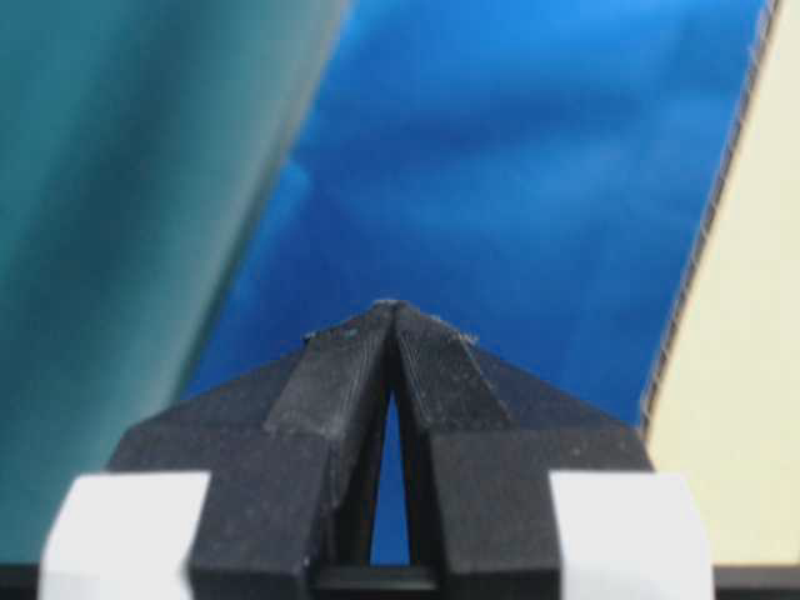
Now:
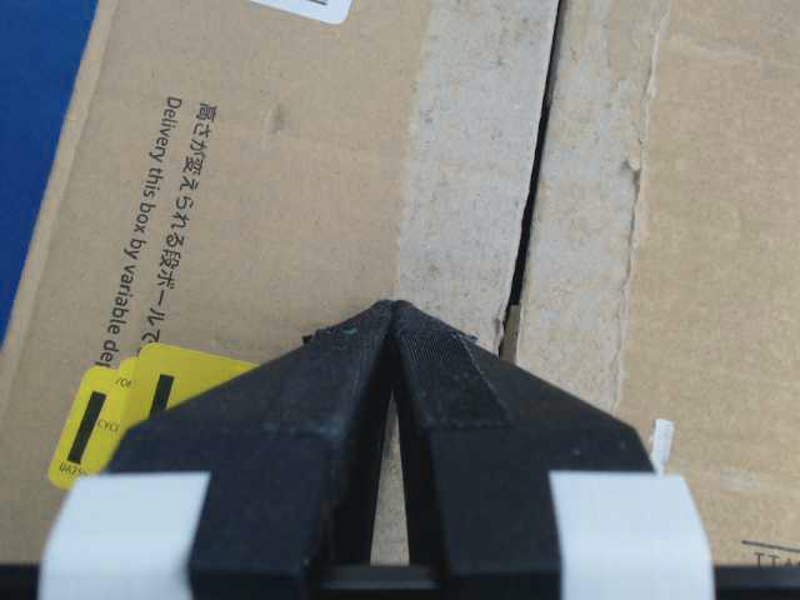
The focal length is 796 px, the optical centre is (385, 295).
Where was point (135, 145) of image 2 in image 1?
out of view
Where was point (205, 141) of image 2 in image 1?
out of view
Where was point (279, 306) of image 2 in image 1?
out of view
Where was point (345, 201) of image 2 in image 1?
out of view
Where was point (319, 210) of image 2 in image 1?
out of view
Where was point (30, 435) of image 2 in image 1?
out of view
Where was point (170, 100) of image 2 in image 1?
out of view
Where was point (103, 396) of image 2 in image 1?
out of view
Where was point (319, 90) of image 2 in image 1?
out of view
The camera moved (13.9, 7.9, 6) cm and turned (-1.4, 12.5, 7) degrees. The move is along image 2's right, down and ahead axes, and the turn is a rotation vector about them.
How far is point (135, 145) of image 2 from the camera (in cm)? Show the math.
In image 1: out of view, so can't triangulate
Depth by eye ≈ 18.6 cm
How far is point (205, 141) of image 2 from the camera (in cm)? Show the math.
In image 1: out of view, so can't triangulate
Depth by eye ≈ 18.7 cm
